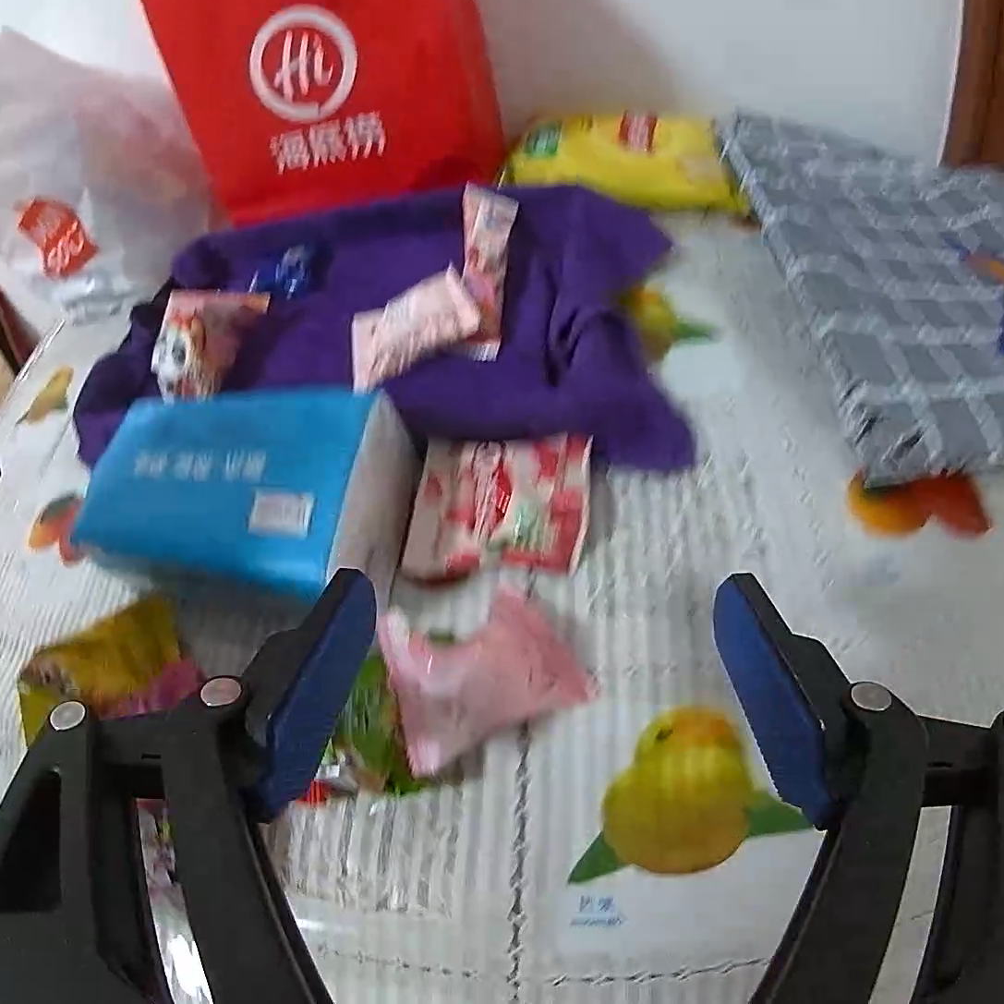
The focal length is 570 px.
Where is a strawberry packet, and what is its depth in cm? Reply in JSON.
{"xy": [501, 506], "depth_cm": 22.6}
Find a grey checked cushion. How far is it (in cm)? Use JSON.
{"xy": [930, 293], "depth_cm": 28.6}
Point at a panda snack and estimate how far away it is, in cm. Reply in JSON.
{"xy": [196, 343], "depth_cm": 29.3}
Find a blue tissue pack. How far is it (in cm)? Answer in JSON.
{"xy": [236, 477], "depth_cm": 19.9}
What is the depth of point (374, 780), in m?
0.151
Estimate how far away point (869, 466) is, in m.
0.218
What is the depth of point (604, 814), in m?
0.163
